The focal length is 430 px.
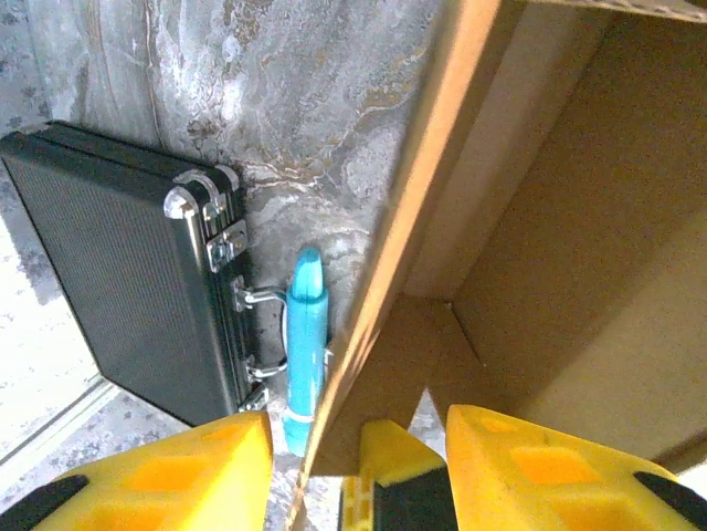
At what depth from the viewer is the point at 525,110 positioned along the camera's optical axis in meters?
0.205

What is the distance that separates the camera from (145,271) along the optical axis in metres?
0.333

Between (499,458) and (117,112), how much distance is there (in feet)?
1.279

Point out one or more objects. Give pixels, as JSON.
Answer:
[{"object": "box side wall", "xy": [387, 288]}]

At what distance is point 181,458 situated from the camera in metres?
0.071

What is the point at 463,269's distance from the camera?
0.269m

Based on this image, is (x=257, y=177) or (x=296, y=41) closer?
(x=296, y=41)

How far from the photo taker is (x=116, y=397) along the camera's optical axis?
29.32 inches

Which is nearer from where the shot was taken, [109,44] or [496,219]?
[496,219]

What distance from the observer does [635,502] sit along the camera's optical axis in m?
0.056

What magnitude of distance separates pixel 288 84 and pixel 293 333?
18.5 centimetres

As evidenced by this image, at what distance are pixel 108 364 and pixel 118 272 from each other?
17.7 centimetres

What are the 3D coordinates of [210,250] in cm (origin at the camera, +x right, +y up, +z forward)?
(-10.3, 1.1, 30.6)

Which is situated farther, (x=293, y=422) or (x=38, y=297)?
(x=38, y=297)

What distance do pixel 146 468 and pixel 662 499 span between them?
0.076m

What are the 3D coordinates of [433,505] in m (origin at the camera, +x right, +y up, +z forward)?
(0.032, -0.099, 0.177)

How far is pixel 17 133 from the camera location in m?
0.343

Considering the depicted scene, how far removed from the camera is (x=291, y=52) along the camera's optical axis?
0.253 metres
